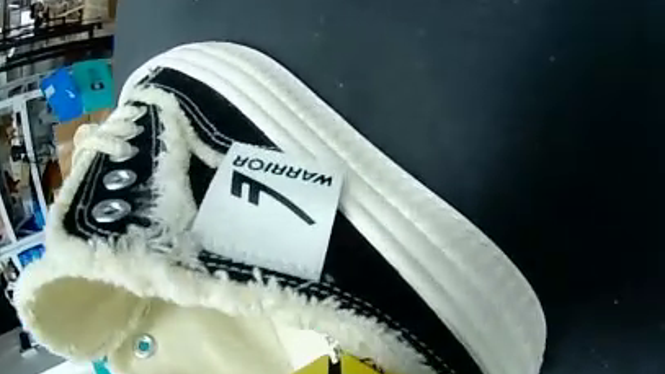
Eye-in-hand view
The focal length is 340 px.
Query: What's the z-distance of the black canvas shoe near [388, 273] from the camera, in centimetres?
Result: 8.4 centimetres
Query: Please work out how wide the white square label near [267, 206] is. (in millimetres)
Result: 34 millimetres
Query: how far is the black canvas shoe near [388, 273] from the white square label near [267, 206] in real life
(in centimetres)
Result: 3.5 centimetres
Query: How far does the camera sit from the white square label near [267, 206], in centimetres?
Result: 8.8 centimetres
